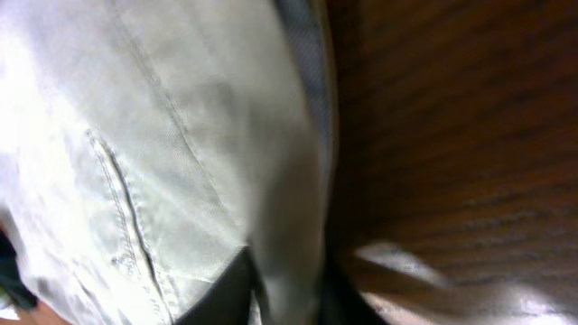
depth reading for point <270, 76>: 8 cm
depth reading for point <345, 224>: 8 cm
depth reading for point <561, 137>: 5 cm
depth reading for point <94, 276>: 22 cm
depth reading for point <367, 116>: 7 cm
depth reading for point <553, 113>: 5 cm
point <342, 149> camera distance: 7 cm
